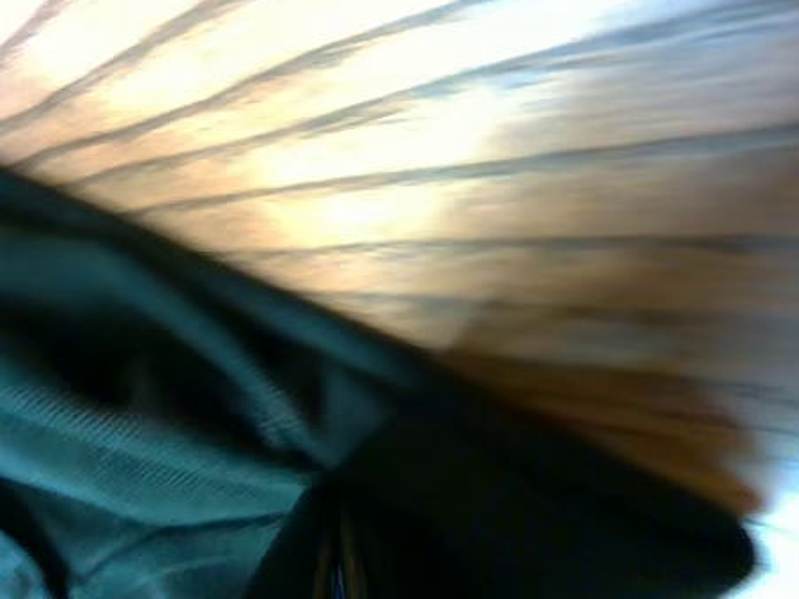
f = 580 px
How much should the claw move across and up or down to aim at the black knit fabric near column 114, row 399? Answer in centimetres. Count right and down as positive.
(-4.1, -1.1)
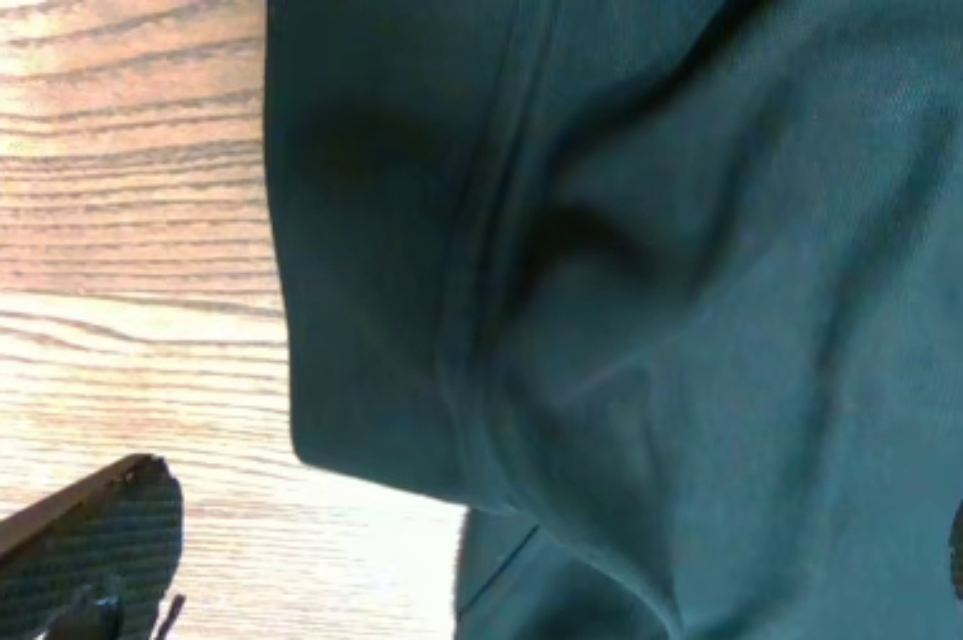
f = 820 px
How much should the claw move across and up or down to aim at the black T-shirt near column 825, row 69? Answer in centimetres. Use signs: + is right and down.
(5.8, -2.0)
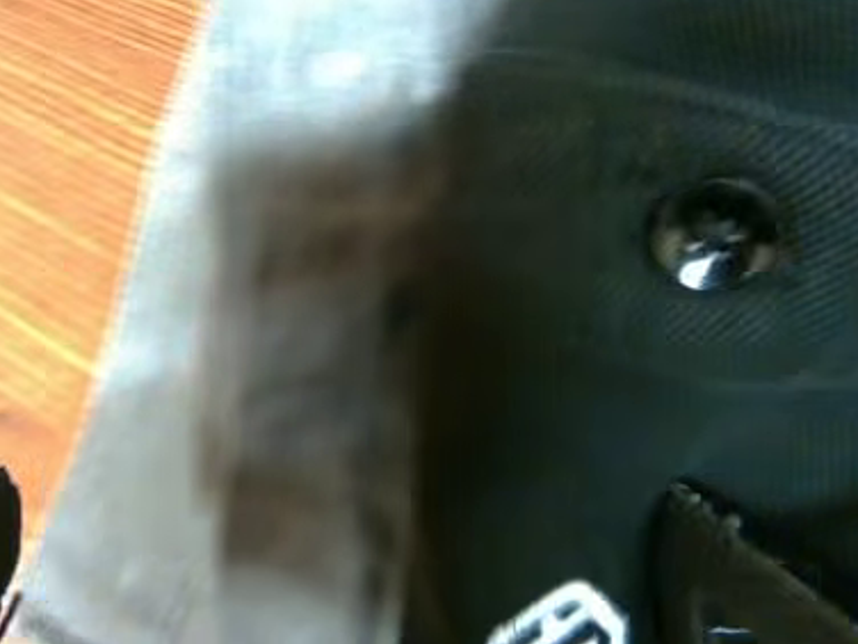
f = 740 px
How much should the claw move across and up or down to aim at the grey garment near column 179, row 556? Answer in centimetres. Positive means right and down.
(-3.3, 5.5)
